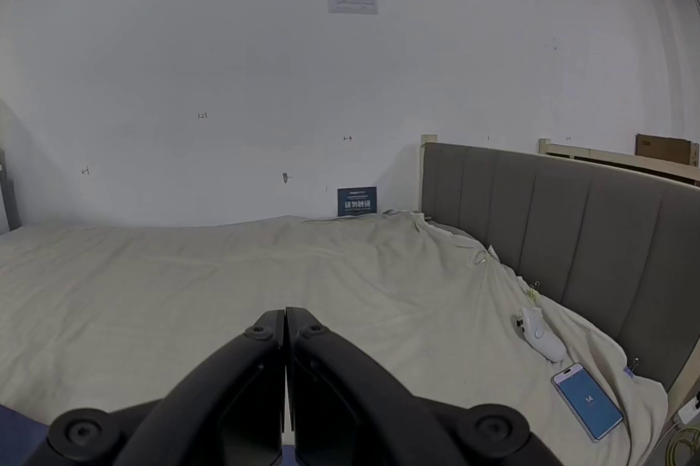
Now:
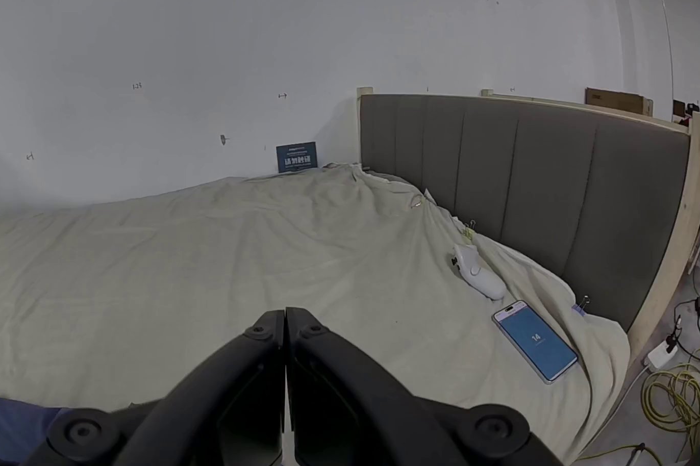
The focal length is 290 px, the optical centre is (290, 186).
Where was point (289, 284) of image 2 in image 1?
[358, 338]
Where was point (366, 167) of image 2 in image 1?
[427, 217]
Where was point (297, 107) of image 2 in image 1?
[361, 151]
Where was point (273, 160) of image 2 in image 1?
[333, 202]
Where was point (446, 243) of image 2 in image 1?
[510, 303]
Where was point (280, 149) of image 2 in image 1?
[341, 192]
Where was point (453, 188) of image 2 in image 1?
[519, 248]
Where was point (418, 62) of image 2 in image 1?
[479, 111]
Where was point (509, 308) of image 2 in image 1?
[567, 371]
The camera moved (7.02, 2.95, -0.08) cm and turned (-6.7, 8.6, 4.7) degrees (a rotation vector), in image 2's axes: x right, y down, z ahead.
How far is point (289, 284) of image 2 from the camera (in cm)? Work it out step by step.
Same point in image 1: (358, 338)
Lens distortion: too large to triangulate
Depth by eye ≈ 49.9 cm
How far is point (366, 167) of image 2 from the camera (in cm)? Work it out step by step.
Same point in image 1: (427, 217)
Lens distortion: too large to triangulate
Depth by eye ≈ 110.2 cm
